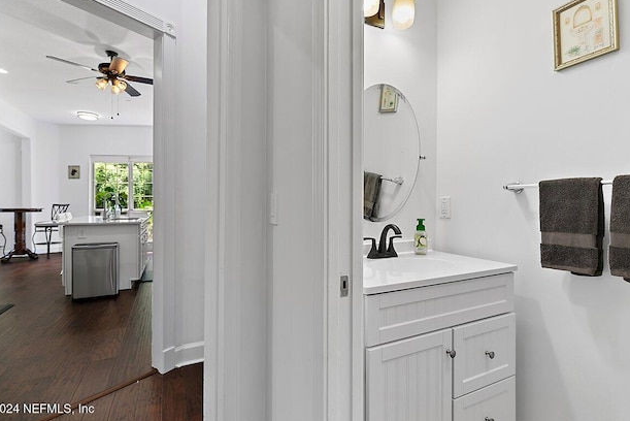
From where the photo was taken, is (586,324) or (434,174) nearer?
(586,324)

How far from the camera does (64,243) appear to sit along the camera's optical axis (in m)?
4.05

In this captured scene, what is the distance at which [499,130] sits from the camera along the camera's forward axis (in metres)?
1.86

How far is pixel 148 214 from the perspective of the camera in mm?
7835

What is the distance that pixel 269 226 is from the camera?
1.27 meters

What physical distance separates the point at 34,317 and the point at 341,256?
3.59 metres

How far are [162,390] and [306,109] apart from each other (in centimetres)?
189

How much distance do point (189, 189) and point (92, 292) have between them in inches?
95.4

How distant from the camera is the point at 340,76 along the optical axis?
926 millimetres

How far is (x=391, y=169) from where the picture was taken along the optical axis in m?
2.05

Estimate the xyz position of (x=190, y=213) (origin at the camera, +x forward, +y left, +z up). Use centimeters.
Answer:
(240, 81, -2)

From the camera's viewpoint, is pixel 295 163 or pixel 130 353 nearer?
pixel 295 163

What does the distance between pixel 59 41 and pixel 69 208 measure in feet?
15.9

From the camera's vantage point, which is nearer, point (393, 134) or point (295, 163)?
point (295, 163)

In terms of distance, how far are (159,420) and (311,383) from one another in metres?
1.23

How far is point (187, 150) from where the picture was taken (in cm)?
237

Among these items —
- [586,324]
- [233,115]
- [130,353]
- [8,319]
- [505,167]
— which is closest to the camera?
[233,115]

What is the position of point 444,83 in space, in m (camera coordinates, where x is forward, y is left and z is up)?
(2.14, -0.75, 0.73)

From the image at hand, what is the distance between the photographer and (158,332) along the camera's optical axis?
2305mm

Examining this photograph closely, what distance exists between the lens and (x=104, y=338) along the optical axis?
284cm

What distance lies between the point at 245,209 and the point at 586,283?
1409mm

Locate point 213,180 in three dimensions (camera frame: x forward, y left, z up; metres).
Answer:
(1.23, 0.34, 0.10)

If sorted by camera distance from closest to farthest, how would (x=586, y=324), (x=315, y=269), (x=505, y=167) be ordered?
(x=315, y=269), (x=586, y=324), (x=505, y=167)
